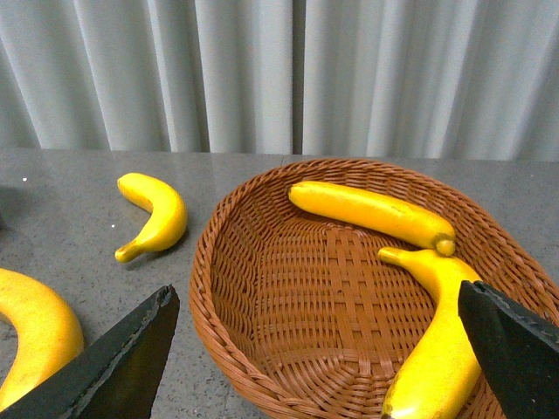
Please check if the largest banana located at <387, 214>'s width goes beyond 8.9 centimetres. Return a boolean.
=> False
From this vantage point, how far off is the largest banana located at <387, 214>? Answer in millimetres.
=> Roughly 360 millimetres from the viewpoint.
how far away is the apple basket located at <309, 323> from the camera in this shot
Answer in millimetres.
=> It's roughly 280 millimetres from the lens.
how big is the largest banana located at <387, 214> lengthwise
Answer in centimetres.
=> Best guess, 17.9 centimetres.
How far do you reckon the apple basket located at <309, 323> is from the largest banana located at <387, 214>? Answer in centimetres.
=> Somewhere around 14.7 centimetres.
